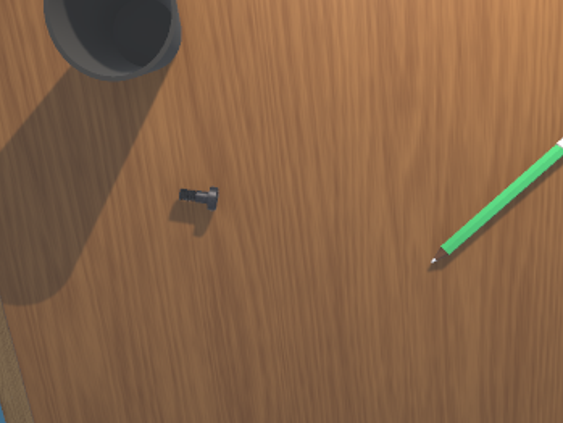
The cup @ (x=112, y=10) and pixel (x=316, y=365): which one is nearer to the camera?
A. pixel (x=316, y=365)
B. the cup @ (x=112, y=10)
B. the cup @ (x=112, y=10)
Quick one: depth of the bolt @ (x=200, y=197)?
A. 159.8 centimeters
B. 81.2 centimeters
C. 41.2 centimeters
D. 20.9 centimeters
C. 41.2 centimeters
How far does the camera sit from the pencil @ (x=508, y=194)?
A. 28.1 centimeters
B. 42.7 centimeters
B. 42.7 centimeters
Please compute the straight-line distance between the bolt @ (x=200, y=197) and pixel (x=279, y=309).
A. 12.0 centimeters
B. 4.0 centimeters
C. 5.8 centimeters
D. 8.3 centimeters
A. 12.0 centimeters
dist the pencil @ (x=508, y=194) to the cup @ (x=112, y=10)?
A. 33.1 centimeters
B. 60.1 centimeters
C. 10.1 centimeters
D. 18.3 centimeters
A. 33.1 centimeters
